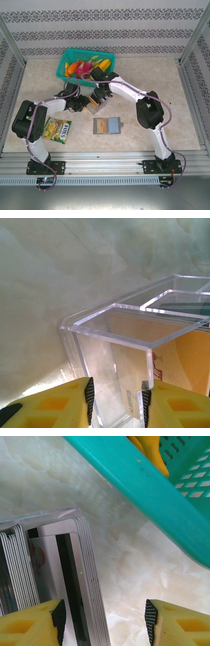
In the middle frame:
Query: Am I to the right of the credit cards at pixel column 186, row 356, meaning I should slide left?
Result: no
